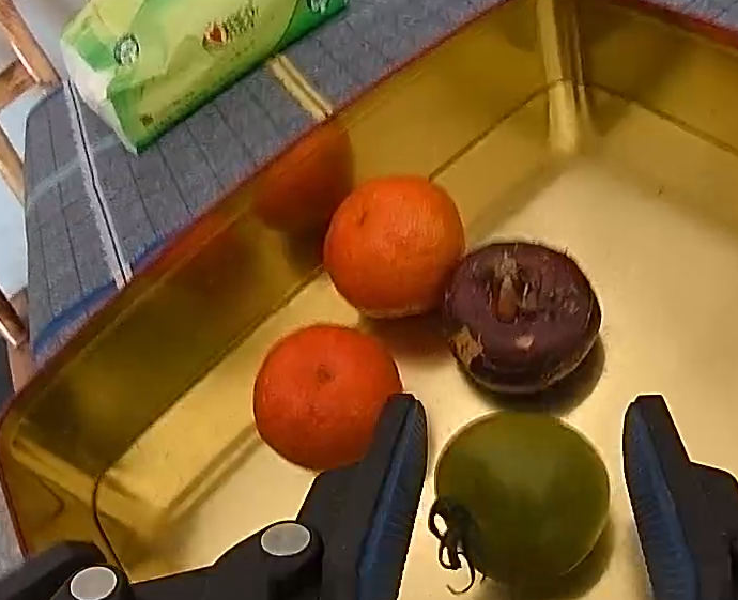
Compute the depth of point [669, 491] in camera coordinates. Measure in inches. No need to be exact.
Roughly 3 in
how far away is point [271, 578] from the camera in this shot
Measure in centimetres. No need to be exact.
Roughly 8 cm
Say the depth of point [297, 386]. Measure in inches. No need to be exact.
Roughly 6 in
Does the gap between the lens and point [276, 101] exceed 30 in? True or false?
False
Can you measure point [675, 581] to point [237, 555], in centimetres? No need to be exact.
Roughly 6 cm
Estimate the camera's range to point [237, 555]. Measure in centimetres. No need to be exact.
Roughly 8 cm
